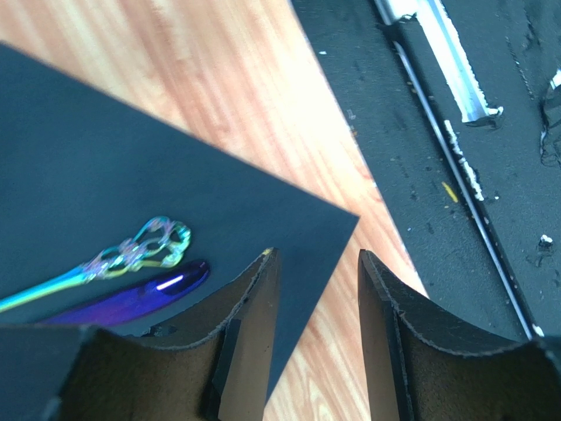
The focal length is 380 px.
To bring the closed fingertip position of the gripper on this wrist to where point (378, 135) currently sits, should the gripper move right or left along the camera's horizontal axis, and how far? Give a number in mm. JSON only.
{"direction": "right", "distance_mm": 32}

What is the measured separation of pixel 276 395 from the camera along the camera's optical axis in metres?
0.198

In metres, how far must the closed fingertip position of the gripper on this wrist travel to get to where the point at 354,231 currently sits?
0.039

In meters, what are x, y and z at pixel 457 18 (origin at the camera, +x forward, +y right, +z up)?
(0.157, 0.077, 0.084)

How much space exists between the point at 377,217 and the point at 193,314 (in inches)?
4.42

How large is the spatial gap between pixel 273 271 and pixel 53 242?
0.465 ft

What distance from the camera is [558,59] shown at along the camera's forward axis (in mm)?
149

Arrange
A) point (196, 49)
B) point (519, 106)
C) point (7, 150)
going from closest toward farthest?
point (519, 106)
point (196, 49)
point (7, 150)

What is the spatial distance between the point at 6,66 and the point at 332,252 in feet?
0.616

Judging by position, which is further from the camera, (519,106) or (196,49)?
(196,49)

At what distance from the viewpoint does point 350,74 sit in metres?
0.176

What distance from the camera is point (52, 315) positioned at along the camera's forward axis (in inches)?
8.55

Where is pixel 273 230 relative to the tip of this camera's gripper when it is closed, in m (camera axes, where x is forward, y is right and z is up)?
(0.039, -0.018, 0.010)

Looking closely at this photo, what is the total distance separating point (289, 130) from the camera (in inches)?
7.11

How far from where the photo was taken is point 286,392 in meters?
0.197

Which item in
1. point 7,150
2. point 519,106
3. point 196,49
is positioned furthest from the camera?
point 7,150

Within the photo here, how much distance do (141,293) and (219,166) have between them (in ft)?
0.253

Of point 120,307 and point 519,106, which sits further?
point 120,307

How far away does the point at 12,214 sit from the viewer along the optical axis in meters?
0.215

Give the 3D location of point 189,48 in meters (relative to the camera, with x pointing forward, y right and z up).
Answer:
(0.186, -0.043, 0.077)

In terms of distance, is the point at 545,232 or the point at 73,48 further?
the point at 73,48

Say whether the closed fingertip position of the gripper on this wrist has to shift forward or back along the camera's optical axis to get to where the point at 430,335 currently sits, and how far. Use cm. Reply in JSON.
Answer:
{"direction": "back", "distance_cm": 7.8}

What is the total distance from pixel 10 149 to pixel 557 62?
0.871 feet

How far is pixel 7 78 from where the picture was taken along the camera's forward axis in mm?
206

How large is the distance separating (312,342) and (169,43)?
162mm

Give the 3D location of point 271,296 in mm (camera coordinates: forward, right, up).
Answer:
(123, -3, -28)

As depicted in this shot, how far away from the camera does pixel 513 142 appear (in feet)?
0.518
